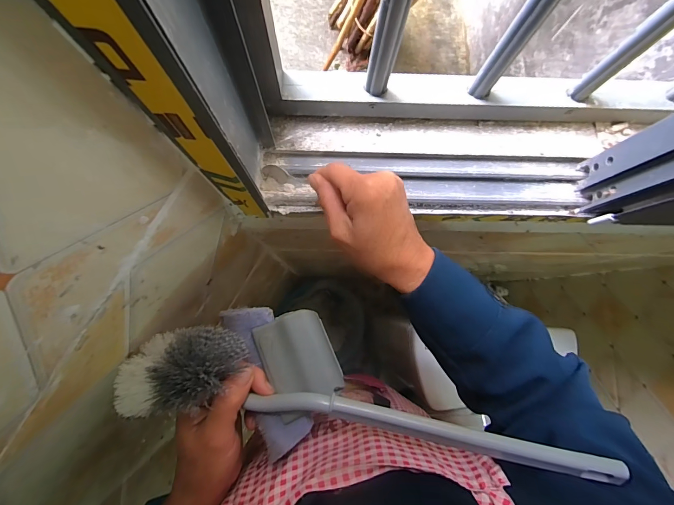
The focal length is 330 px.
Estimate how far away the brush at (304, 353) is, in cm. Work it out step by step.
Edge pixels: (115, 382), (629, 475)
Physical size across the line of sight ≈ 40.0 cm
Size in the image = √((629 − 115)² + (475 − 382)²) = 522 px
Distance from the camera = focal length × physical size / size in the image = 330 × 40.0 / 522 = 25.3 cm
